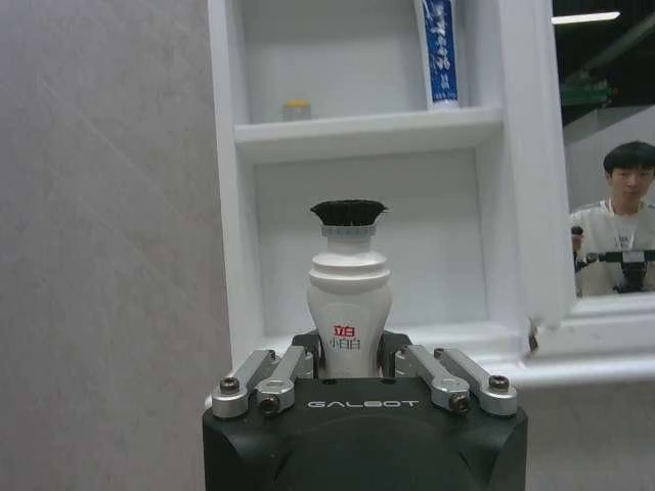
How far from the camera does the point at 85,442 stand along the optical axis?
0.49 meters

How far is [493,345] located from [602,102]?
27.4cm

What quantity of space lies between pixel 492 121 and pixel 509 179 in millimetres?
58

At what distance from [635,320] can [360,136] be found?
30.6 centimetres

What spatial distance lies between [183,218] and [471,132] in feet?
1.13

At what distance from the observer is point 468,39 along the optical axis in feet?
1.44

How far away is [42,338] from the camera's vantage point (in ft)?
1.62

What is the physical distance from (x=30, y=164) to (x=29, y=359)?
0.24 metres

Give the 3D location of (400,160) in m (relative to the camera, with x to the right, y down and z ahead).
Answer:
(0.086, -0.109, 0.481)

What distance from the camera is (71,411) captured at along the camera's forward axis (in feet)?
1.61

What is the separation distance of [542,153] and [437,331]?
7.96 inches

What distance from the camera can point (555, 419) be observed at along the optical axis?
1.568 ft

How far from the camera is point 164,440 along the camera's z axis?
48.7cm

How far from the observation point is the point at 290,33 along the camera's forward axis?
1.578ft

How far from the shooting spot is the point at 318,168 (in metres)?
0.48

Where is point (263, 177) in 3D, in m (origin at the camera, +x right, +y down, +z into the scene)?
(-0.078, -0.088, 0.482)

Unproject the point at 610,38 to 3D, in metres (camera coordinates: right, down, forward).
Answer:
(0.306, -0.232, 0.433)

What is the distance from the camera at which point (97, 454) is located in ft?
1.60
